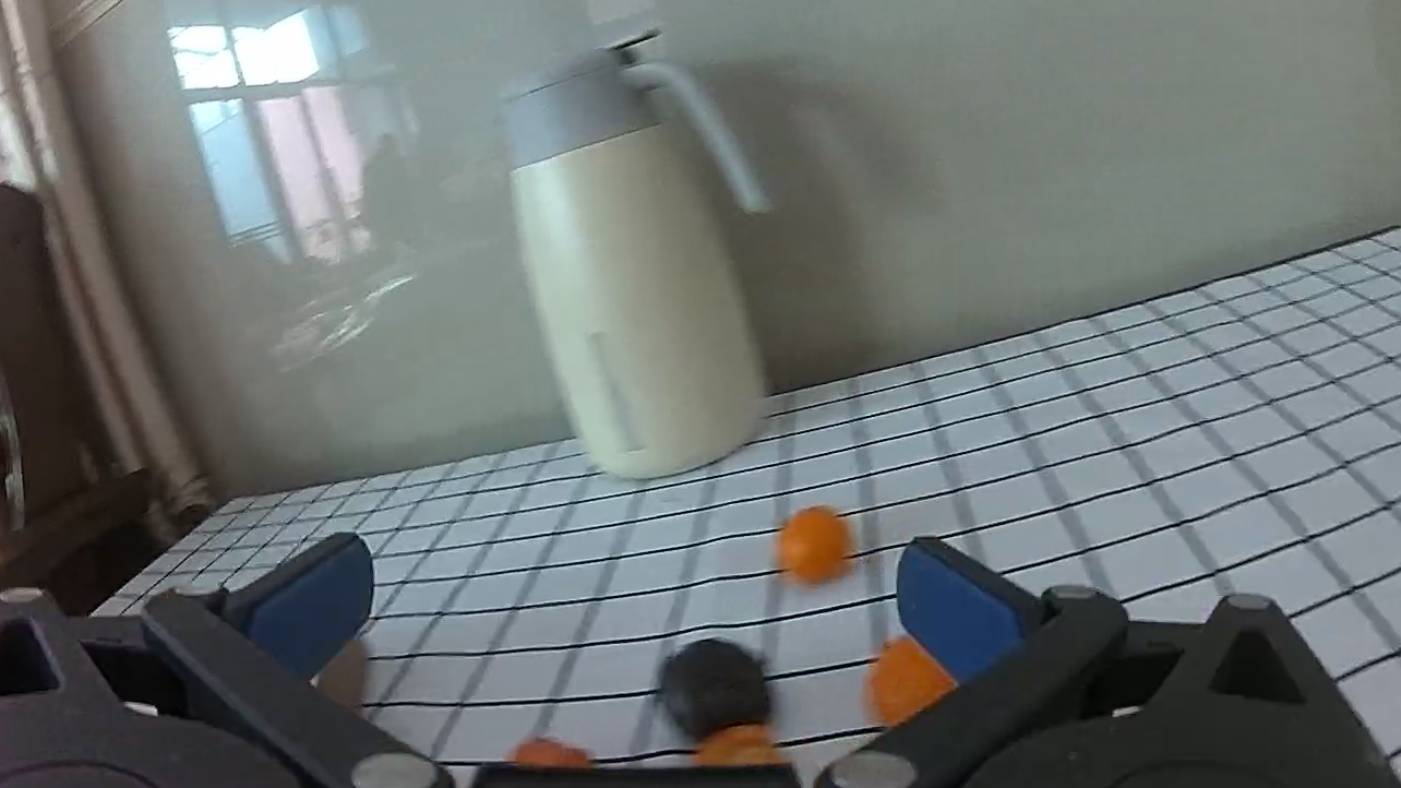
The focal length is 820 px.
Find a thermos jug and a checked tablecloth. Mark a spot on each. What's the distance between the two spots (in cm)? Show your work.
Thermos jug: pixel (631, 276), depth ≈ 49.8 cm
Checked tablecloth: pixel (1204, 462), depth ≈ 32.6 cm
Difference in the image plane ≈ 29.8 cm
Depth difference = 49.8 - 32.6 = 17.2 cm
Distance = √(difference in the image plane² + depth difference²) = √(29.8² + 17.2²) = 34.4 cm
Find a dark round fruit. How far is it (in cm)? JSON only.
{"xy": [715, 688], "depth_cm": 27.5}
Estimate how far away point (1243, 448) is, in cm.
32.0
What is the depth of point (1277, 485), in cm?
28.2
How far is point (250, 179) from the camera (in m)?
0.695
